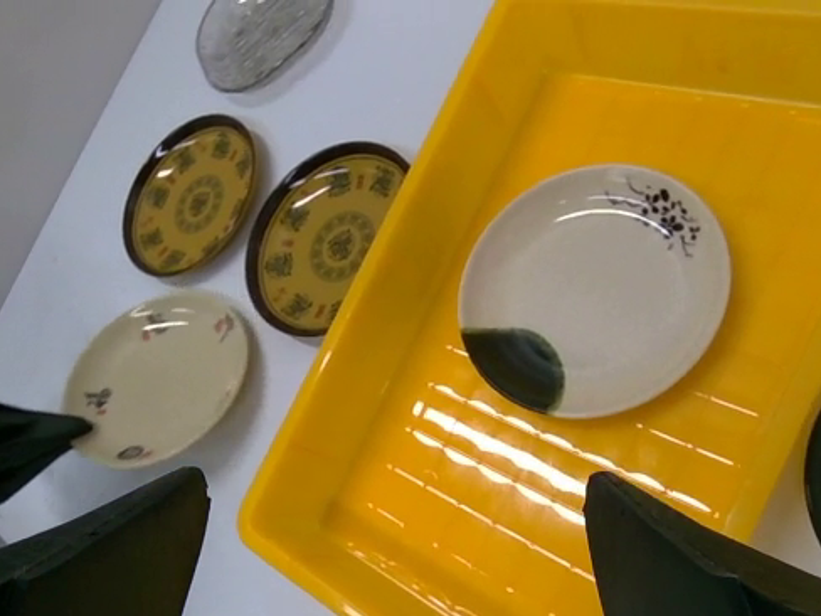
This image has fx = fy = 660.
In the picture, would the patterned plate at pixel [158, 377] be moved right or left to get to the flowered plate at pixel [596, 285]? right
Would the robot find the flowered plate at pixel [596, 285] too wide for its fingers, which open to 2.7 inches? yes
